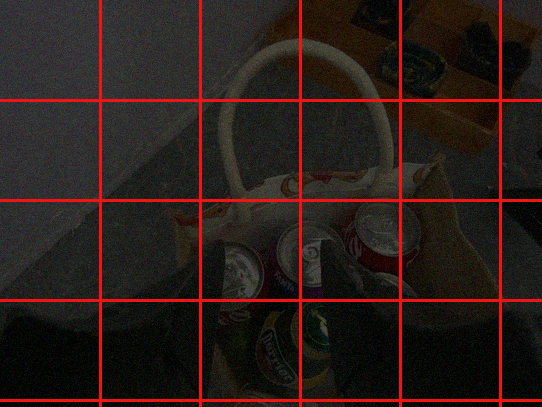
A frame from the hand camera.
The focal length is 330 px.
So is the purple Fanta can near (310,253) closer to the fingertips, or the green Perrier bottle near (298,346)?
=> green Perrier bottle
